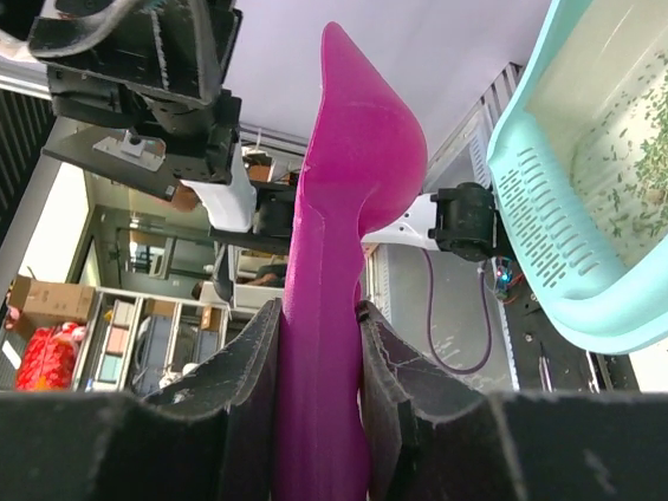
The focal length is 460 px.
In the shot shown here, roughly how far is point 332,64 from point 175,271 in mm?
4868

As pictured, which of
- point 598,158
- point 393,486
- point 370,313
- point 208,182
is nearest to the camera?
point 393,486

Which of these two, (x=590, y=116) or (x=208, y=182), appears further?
(x=590, y=116)

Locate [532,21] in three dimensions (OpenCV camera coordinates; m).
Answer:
(0.296, -0.341, 0.691)

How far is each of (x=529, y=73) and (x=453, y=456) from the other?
1.760 feet

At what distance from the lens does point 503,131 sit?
1.775 feet

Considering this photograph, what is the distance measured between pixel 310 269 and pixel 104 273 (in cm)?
496.8

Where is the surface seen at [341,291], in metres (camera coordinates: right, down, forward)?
(0.002, 0.011, 0.129)

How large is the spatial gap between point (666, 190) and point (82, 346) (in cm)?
382.3

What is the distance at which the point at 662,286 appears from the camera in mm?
326

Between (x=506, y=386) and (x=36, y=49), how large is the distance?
0.62 metres

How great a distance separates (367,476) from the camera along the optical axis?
0.11 metres

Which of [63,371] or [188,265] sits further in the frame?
[188,265]

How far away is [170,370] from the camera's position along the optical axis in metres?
3.63

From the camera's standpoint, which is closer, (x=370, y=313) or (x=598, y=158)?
(x=370, y=313)

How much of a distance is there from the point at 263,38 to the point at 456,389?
730 mm

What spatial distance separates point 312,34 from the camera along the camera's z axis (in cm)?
70.2

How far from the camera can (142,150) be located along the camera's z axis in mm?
872

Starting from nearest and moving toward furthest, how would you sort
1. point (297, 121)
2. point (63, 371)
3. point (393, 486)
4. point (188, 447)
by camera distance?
point (188, 447)
point (393, 486)
point (297, 121)
point (63, 371)

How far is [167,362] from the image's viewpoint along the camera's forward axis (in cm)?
365.3

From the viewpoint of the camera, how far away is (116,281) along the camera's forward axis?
4.55 m

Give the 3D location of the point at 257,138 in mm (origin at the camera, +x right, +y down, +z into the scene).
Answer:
(-145, -211, 872)

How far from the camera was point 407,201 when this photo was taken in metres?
0.17
